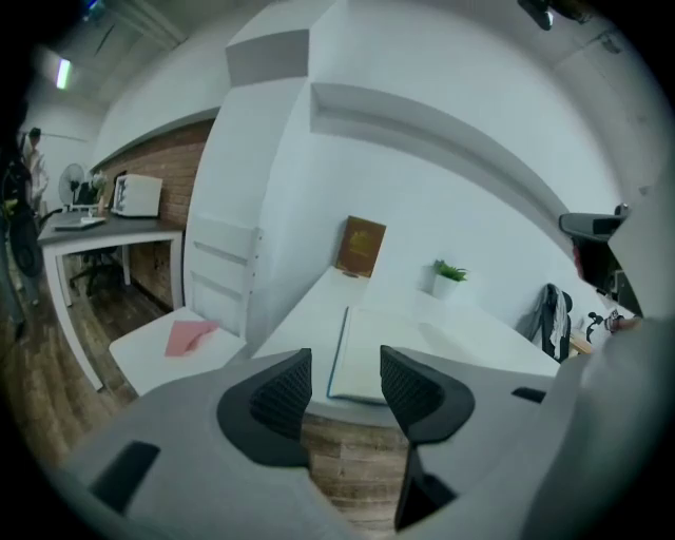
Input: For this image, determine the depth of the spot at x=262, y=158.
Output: Looks like 46.9cm.
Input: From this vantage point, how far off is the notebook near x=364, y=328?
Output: Its depth is about 30.0cm.
